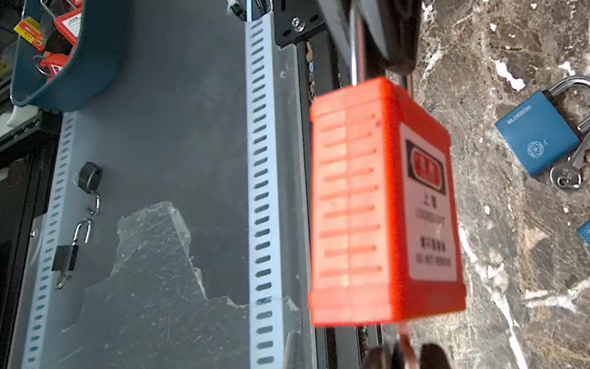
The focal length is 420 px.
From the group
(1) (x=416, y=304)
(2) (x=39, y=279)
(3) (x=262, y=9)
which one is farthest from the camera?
(2) (x=39, y=279)

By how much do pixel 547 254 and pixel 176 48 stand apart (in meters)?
0.493

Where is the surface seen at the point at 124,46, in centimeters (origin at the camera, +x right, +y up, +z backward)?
(-22.8, 18.5, -65.0)

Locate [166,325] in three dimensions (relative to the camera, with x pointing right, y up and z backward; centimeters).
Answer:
(-11.6, -12.4, -48.1)

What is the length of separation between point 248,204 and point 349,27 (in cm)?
34.4

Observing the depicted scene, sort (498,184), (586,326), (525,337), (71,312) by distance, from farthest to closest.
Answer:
(71,312) → (498,184) → (525,337) → (586,326)

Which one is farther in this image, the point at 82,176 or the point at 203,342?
the point at 82,176

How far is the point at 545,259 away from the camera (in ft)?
0.834

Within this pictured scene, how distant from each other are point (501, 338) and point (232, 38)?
0.404 m

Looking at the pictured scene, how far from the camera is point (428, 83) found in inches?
13.01

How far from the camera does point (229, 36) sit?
0.513 meters

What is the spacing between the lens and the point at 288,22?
44.2 cm

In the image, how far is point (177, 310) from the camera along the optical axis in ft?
1.557

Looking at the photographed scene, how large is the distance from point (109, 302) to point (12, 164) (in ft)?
1.278

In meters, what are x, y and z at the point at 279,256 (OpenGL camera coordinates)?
(-0.009, -0.057, -0.401)

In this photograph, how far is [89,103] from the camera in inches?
27.09

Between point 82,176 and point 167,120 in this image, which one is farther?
point 82,176

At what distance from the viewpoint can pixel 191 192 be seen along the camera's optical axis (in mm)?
498

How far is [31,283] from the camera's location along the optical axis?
0.673m

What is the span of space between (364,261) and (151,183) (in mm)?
497

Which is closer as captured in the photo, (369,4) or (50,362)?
(369,4)

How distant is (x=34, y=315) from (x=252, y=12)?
44.7cm

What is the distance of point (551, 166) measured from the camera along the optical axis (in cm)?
25.8
